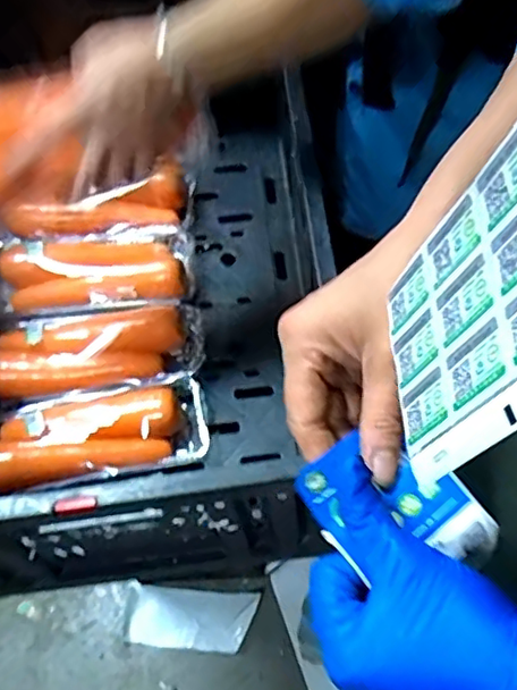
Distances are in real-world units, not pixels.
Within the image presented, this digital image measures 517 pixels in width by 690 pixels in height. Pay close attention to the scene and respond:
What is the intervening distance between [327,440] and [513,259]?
14.9 cm

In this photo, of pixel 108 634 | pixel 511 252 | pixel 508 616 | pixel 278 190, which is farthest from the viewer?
pixel 108 634

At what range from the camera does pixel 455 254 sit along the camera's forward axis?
19.5cm

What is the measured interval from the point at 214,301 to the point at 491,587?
1.847ft

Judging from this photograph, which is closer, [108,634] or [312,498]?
[312,498]

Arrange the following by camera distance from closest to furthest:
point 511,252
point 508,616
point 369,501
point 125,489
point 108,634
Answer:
1. point 511,252
2. point 508,616
3. point 369,501
4. point 125,489
5. point 108,634

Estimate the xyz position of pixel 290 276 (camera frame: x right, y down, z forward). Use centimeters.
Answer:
(3.9, -7.8, 78.9)

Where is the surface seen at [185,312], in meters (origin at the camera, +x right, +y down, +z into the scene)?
(-0.079, -0.033, 0.746)

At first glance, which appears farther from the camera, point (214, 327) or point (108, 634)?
point (108, 634)

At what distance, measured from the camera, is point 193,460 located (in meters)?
0.659

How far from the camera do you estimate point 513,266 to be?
0.167 metres

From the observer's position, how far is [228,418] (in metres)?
0.701

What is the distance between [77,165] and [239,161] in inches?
13.37

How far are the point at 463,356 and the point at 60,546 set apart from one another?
0.470 m

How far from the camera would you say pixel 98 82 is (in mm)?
535

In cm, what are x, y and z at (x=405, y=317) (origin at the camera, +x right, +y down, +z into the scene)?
(4.9, -0.9, 21.9)

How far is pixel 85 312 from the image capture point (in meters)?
0.751

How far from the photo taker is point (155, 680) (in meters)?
1.116

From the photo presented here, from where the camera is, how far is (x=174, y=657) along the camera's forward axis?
1133 millimetres

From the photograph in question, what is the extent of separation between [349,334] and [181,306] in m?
0.487

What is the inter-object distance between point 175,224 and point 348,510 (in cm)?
59.3

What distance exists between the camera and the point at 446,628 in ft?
0.781

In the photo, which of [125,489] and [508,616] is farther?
[125,489]
